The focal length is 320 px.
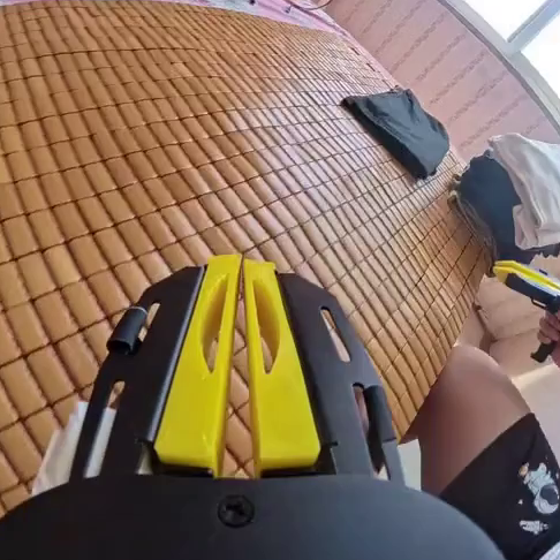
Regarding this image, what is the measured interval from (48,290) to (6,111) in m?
0.21

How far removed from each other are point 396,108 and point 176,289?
75.3 centimetres

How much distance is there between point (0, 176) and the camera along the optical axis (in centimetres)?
20.3

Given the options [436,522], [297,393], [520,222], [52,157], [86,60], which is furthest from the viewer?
[520,222]

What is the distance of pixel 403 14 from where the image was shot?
1131 millimetres

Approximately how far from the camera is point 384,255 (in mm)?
437

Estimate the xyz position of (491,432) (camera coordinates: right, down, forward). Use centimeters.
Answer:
(27.1, 19.6, 34.4)

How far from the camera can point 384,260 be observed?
0.43 meters

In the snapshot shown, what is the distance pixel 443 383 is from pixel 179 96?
0.53 m

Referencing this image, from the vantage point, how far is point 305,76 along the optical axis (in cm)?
57.1

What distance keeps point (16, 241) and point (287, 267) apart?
0.817 ft

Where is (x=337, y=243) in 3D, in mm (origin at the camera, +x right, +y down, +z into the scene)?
(69, -43, 389)

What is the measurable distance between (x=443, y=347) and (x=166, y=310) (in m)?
0.44

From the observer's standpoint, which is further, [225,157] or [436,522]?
[225,157]

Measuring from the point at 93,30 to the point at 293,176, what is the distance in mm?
365

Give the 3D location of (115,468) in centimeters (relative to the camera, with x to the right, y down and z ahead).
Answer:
(-3.2, 3.9, 5.5)

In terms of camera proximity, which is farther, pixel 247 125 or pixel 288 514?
pixel 247 125

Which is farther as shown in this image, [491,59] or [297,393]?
[491,59]

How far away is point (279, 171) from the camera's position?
1.278 ft

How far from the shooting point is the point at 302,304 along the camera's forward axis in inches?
3.92

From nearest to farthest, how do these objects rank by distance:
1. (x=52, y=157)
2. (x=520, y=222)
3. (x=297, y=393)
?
(x=297, y=393) < (x=52, y=157) < (x=520, y=222)

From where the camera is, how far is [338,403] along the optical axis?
7.4cm

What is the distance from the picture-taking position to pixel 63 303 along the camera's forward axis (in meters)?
0.20
